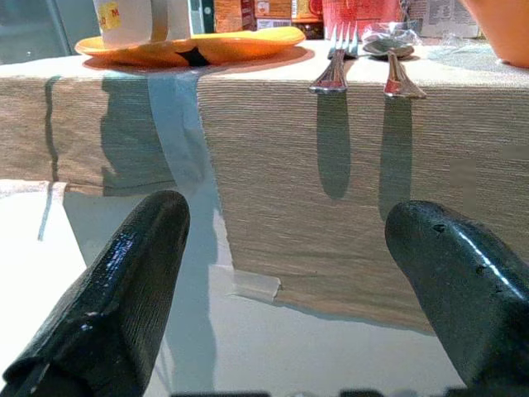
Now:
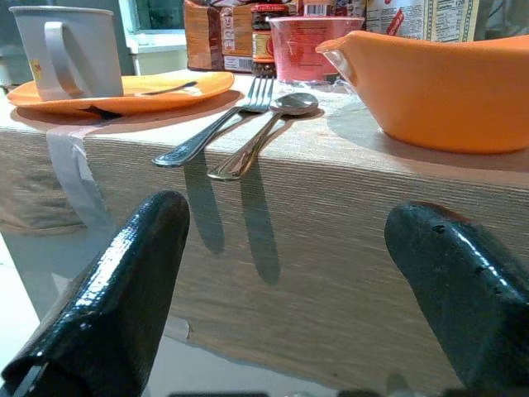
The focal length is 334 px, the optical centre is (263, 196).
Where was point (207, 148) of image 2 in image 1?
[348, 81]
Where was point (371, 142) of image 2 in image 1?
[511, 72]
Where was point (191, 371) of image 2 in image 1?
[271, 332]
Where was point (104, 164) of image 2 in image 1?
[218, 107]
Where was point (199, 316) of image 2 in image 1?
[295, 271]
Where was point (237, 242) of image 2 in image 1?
[364, 184]
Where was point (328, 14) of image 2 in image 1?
out of view
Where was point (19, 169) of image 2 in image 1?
[111, 120]
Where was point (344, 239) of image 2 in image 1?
[496, 169]
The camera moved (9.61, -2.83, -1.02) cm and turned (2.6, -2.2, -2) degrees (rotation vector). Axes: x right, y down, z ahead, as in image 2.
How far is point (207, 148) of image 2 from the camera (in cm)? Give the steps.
Same point in image 1: (348, 81)
Lens distortion: small
With the camera's turn undone = (348, 81) rotated by (-2.6, 2.2, 2) degrees = (364, 100)
Parallax in x = 364 - 207 = 157 px
Pixels from centre = 364 - 263 = 101 px
Depth = (focal length * move right - pixels from centre * move ahead) / parallax = (334 * 9.61 - 101 * (-1.02)) / 157 = (3209.74 - (-103.02)) / 157 = 3312.76 / 157 = 21.1 cm
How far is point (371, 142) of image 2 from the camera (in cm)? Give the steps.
Same point in image 1: (511, 72)
Lens distortion: small
With the camera's turn undone = (511, 72) rotated by (-2.6, 2.2, 2) degrees = (531, 95)
Parallax in x = 531 - 371 = 160 px
Pixels from centre = 531 - 263 = 268 px
Depth = (focal length * move right - pixels from centre * move ahead) / parallax = (334 * 9.61 - 268 * (-1.02)) / 160 = (3209.74 - (-273.36)) / 160 = 3483.1 / 160 = 21.8 cm
